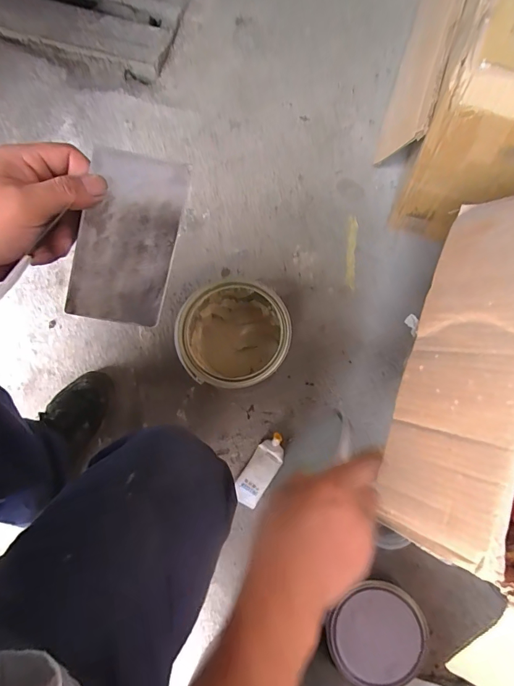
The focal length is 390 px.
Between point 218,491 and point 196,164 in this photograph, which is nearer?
point 218,491

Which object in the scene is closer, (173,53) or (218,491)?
(218,491)

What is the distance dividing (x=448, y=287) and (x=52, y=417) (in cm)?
61.2

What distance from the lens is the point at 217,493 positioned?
405 mm

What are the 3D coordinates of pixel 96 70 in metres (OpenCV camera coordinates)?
(-0.329, -0.556, 0.794)

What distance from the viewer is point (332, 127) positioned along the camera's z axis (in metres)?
0.795

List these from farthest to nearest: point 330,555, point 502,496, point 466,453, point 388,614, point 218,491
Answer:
point 388,614, point 218,491, point 466,453, point 502,496, point 330,555

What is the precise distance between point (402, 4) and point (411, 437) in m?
0.940

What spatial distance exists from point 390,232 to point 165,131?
1.586 feet

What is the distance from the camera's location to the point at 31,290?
72.3 cm

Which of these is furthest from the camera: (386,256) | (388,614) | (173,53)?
(173,53)

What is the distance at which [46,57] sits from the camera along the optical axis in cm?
77.9

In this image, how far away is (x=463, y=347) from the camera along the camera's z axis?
39.3 cm

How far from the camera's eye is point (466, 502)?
0.337 m

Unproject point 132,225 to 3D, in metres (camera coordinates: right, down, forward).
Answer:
(-0.098, -0.092, 0.305)

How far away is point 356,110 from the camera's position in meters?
0.796

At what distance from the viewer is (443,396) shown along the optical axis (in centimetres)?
38.8

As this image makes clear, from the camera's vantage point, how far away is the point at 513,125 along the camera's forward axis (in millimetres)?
453

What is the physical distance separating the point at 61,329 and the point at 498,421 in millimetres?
679

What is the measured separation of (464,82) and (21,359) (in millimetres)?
769

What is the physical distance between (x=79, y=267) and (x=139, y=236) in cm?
5.2

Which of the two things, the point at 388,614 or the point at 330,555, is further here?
the point at 388,614

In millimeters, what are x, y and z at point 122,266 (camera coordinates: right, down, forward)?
(-108, -62, 312)
